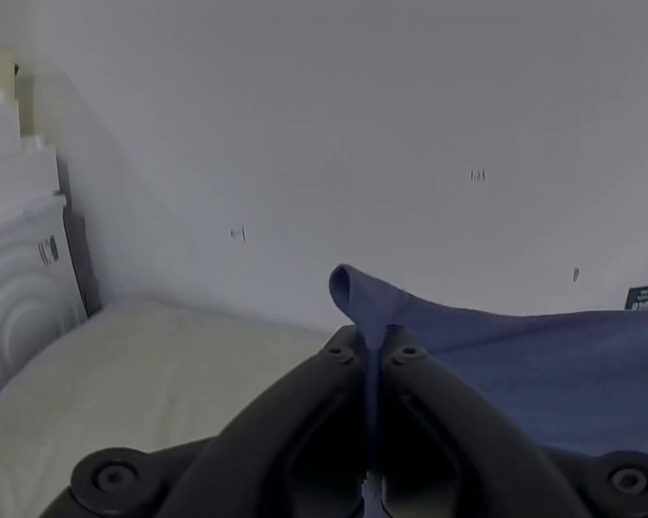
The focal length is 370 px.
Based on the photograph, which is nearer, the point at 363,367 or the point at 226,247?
the point at 363,367

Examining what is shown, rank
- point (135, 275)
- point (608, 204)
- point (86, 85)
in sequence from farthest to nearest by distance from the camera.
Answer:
point (135, 275) > point (86, 85) > point (608, 204)

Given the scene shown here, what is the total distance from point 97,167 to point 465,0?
122.0 centimetres

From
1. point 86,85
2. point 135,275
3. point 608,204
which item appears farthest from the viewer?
point 135,275

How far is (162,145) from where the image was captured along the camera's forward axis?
3.232 feet

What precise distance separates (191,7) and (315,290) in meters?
0.875

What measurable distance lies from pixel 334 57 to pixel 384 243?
0.499 m

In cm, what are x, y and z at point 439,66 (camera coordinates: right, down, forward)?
(27.3, -45.4, 75.8)

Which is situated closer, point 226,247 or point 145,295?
point 226,247

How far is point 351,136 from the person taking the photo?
2.856 feet

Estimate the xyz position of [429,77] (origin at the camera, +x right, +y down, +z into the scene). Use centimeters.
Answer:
(24.9, -43.0, 77.4)

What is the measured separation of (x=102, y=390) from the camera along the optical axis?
764 millimetres

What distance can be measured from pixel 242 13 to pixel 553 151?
0.899 m

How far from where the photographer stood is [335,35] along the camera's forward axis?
0.774 m

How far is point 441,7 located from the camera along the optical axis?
694 mm

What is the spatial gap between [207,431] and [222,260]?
52.3 centimetres

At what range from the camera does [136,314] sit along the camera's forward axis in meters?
1.074

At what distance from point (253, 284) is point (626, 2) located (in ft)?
4.438

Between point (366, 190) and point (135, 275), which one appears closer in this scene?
point (366, 190)

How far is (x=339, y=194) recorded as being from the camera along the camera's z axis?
939 millimetres

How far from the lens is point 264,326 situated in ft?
3.578

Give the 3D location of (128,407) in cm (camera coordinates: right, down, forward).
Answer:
(-44.0, 35.3, 73.6)

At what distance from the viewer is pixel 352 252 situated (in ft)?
3.268
